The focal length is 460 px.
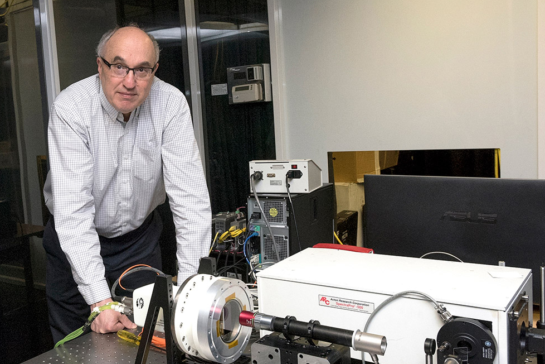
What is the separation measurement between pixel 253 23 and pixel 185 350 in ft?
8.96

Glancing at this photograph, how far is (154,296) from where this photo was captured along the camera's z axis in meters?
0.98

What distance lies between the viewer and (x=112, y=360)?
1.15 meters

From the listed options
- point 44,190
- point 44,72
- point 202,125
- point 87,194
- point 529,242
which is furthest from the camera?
point 202,125

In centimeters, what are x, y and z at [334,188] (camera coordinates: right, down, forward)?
(36, 4, 262)

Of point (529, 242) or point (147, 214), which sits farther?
point (147, 214)

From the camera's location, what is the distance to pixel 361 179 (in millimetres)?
2873

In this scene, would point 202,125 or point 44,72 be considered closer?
point 44,72

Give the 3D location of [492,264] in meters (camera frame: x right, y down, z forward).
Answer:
(0.57, 0.21, 1.17)

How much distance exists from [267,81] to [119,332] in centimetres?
226

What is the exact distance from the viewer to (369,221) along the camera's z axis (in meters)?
1.36

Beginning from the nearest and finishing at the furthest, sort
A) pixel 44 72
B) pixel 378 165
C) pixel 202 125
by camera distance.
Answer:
pixel 44 72
pixel 378 165
pixel 202 125

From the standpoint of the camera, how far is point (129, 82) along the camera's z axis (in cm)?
158

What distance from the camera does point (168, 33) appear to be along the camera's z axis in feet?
10.9

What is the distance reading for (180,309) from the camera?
968 mm

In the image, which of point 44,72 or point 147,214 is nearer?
point 147,214

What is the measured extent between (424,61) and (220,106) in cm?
151

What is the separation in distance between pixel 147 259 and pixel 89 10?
1.63 m

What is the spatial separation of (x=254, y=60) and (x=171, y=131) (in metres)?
1.74

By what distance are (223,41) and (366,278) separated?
270 centimetres

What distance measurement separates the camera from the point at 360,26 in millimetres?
2820

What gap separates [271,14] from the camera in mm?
3168

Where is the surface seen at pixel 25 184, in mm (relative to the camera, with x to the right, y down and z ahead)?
(-1268, 13, 2351)
